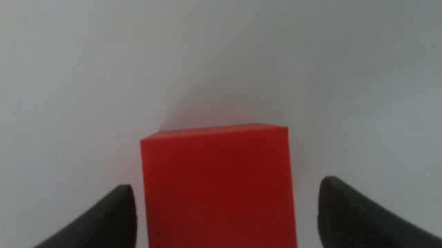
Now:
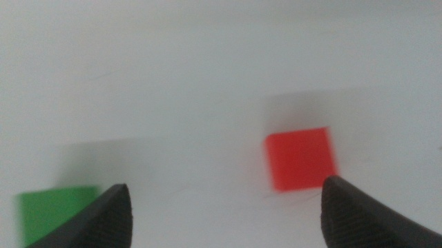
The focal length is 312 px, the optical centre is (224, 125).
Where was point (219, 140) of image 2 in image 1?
out of view
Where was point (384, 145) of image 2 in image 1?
out of view
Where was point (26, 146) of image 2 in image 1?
out of view
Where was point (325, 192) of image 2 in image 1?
on the gripper
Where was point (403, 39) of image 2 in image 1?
out of view
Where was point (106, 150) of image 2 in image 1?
out of view
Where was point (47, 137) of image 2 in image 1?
out of view
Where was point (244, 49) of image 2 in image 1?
out of view
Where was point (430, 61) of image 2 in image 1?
out of view
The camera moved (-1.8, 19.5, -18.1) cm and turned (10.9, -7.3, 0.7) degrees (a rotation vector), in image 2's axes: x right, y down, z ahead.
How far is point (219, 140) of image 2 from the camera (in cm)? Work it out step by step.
Same point in image 1: out of view, so can't triangulate
Depth by eye: about 30.7 cm
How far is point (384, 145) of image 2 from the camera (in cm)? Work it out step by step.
Same point in image 1: out of view, so can't triangulate
Depth by eye: about 30.0 cm
